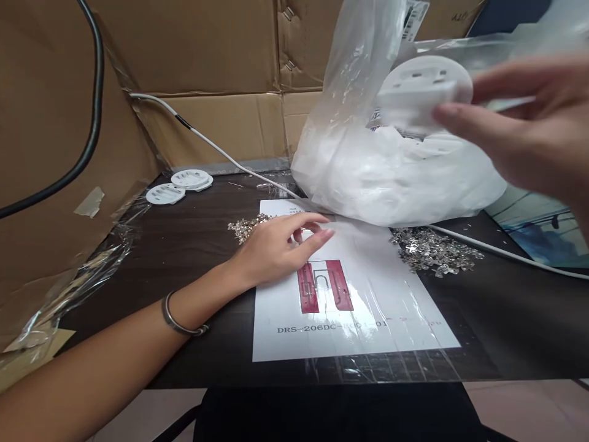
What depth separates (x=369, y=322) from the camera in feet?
0.70

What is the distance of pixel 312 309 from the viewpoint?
22.4cm

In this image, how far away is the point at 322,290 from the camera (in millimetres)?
241

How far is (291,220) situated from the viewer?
0.669ft

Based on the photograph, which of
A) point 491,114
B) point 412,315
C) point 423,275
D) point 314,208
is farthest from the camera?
point 314,208

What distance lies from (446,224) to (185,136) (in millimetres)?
520

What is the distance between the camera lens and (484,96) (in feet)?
0.42

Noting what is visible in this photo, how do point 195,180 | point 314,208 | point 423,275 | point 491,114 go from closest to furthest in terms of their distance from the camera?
point 491,114 < point 423,275 < point 314,208 < point 195,180

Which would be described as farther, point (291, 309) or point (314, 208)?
point (314, 208)

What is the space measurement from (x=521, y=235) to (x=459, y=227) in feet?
0.24

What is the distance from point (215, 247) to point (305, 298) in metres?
0.16

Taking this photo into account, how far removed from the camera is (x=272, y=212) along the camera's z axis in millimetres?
343

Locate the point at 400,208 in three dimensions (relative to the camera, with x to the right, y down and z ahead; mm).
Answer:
(151, -25, 278)

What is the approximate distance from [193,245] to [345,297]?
23.4 cm

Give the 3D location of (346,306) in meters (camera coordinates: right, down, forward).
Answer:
(0.060, 0.133, 0.228)

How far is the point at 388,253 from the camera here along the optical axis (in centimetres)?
28.2

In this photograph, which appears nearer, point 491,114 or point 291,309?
point 491,114

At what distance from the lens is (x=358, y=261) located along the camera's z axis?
27.1 centimetres

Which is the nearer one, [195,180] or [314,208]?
[314,208]

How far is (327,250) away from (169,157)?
1.280 feet

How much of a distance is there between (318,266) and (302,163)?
0.672ft

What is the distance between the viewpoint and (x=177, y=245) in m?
0.29

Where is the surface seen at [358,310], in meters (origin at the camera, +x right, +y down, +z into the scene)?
(0.074, 0.138, 0.224)
